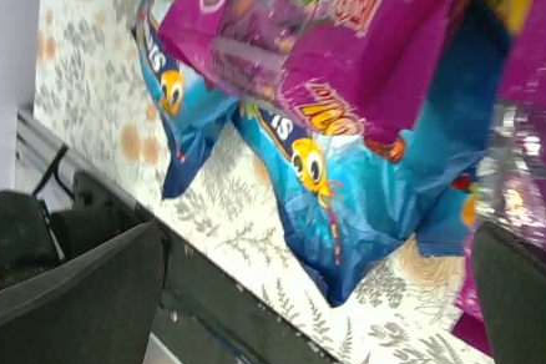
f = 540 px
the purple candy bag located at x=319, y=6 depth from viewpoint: 22.8 cm
